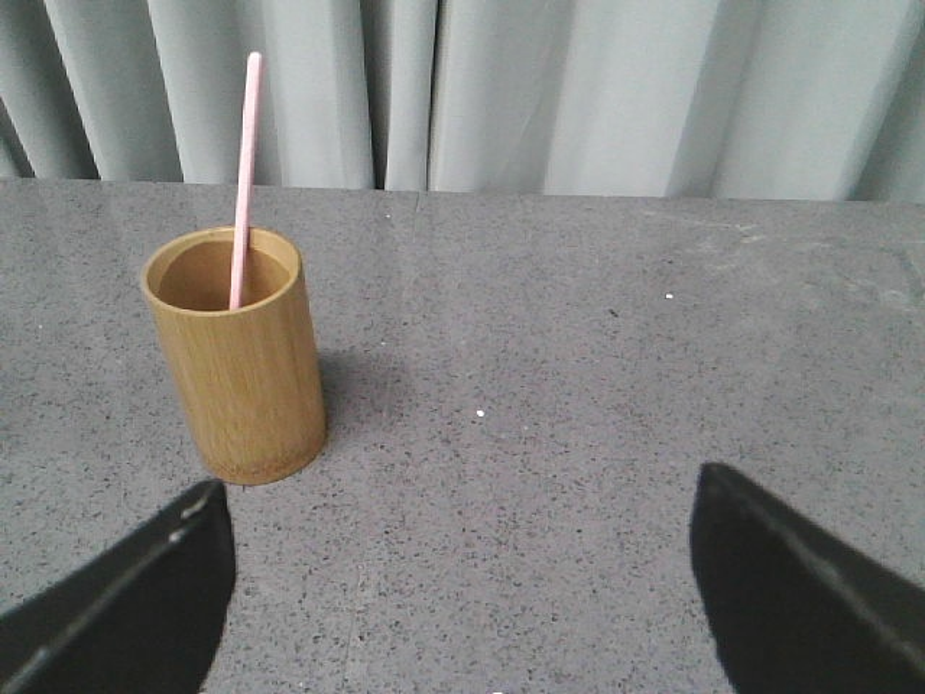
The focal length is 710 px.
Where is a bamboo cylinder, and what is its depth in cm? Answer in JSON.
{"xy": [242, 365], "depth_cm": 35.5}
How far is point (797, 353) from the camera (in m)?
0.523
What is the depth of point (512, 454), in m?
0.442
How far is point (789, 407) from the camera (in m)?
0.479
